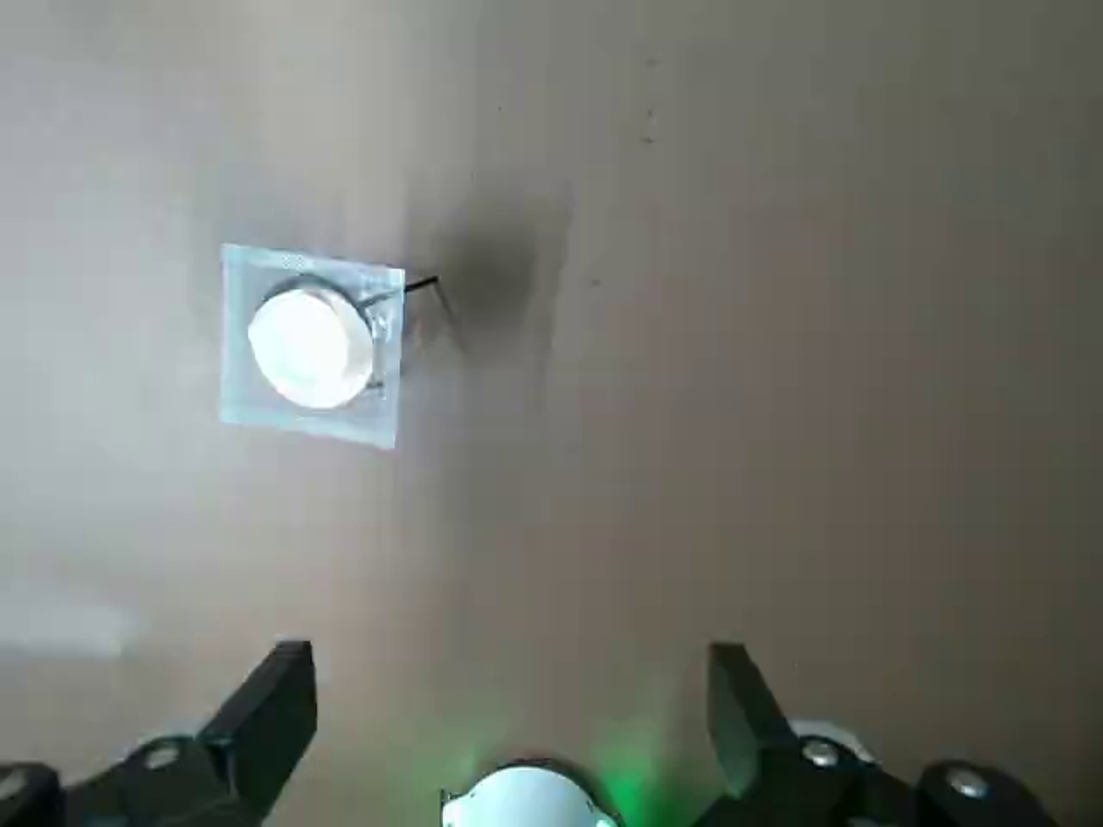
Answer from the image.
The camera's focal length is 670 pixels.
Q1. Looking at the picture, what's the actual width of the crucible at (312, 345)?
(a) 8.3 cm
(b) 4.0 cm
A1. a

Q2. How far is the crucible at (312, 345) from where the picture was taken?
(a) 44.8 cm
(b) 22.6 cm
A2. a

